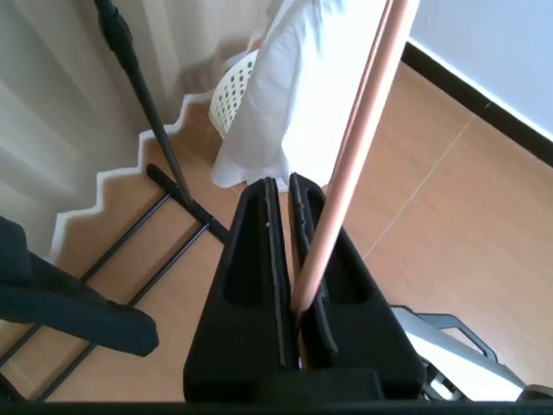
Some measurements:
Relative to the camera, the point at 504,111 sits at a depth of 1.35 m.
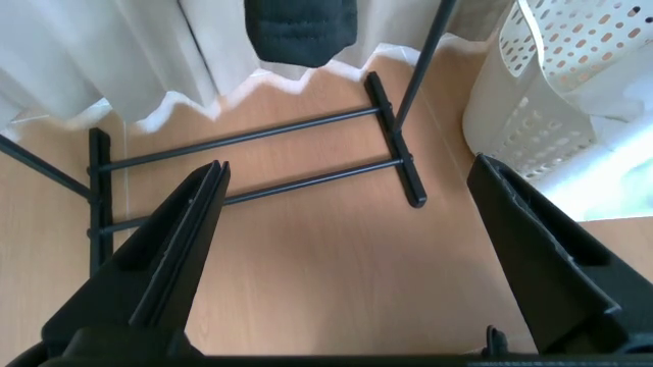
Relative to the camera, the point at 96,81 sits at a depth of 0.71 m.
